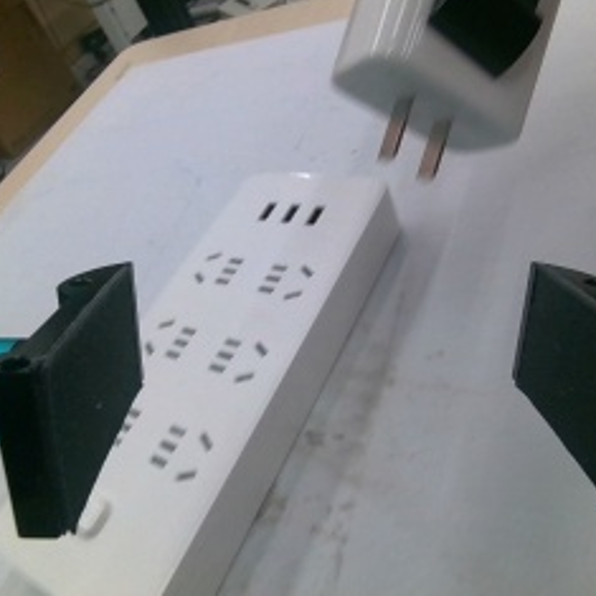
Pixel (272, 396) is 1.1 in above the tabletop.
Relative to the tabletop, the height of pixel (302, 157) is 0.0 in.
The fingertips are 4.2 in off the tabletop.
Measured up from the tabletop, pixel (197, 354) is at 1.2 in.
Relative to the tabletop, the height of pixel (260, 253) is 1.2 in.
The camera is 7.5 in above the tabletop.
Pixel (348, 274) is 0.9 in above the tabletop.
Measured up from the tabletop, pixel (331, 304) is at 1.0 in.
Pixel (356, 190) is 1.2 in above the tabletop.
